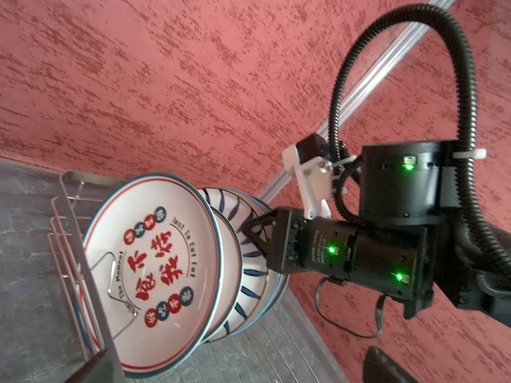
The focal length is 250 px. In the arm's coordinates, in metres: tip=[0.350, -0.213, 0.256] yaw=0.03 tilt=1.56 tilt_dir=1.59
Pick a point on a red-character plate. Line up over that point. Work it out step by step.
Red-character plate: at (155, 222)
Where the gripper would land: below the picture
Offset right in the picture ≈ -0.039 m
Offset up in the picture ≈ 0.202 m
Picture right, in the arm's axes = (cos(yaw), sin(yaw)) = (cos(0.03), sin(0.03)) = (1.000, 0.030)
Picture up, in the arm's axes = (-sin(yaw), cos(yaw)) = (-0.030, 1.000)
Move = offset right × picture right + offset up × picture up = -0.039 × (1.000, 0.030) + 0.202 × (-0.030, 1.000) = (-0.045, 0.201) m
Target = tip + move = (0.350, -0.213) + (-0.045, 0.201) = (0.305, -0.012) m
Distance to move = √((-0.045)² + 0.201²) = 0.206 m
Lined up already (within 0.02 m)? 0.206 ≥ 0.02, so no
